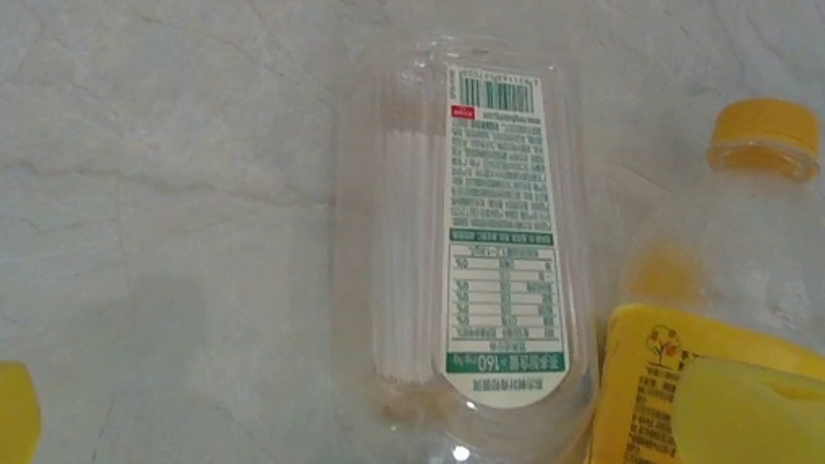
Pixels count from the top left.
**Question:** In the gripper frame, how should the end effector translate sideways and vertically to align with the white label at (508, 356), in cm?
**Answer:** 3.4 centimeters right / 2.8 centimeters down.

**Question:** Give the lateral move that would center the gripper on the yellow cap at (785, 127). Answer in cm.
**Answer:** 13.7 centimeters right.

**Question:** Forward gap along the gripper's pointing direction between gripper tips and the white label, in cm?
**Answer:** Approximately 3.8 centimeters.

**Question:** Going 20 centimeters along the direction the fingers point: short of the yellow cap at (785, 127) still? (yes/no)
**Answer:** No.

